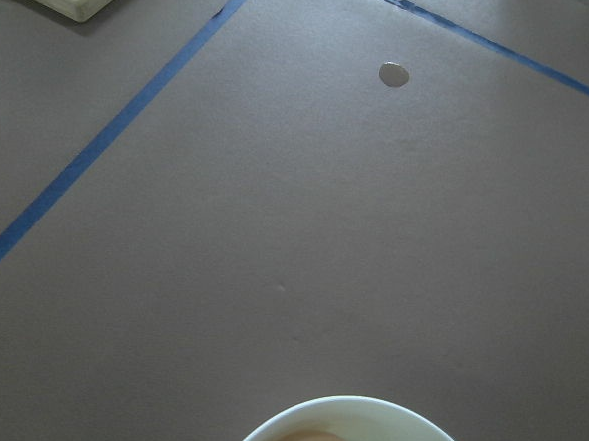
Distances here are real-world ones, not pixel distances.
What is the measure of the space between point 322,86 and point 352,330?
0.169 m

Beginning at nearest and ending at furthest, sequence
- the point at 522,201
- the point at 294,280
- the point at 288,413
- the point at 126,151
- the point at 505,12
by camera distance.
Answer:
1. the point at 288,413
2. the point at 294,280
3. the point at 126,151
4. the point at 522,201
5. the point at 505,12

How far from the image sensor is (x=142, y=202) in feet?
0.849

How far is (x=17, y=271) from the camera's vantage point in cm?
23.0

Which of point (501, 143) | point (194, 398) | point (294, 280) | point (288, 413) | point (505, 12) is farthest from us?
point (505, 12)

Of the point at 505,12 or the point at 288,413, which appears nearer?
the point at 288,413

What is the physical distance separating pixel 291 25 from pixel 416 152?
134mm

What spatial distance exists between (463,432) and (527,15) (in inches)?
13.41

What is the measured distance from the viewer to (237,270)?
24.8 centimetres

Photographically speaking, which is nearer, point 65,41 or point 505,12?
point 65,41

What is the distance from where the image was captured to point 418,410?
227 millimetres

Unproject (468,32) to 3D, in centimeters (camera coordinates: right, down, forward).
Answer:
(13.7, -14.8, 36.9)

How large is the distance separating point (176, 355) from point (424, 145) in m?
0.202

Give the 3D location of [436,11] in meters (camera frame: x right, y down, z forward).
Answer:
(0.114, -0.168, 0.376)

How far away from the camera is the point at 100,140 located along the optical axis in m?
0.274

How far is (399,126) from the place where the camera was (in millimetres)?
313

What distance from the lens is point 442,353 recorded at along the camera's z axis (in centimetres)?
24.3

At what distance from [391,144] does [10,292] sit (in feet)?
0.767

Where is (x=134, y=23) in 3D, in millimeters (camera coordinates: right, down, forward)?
(-111, -136, 322)

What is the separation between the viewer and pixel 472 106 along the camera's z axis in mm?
332

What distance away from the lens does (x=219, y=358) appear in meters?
0.225

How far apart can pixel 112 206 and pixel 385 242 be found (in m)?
0.155

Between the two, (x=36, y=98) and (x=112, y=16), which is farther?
(x=112, y=16)
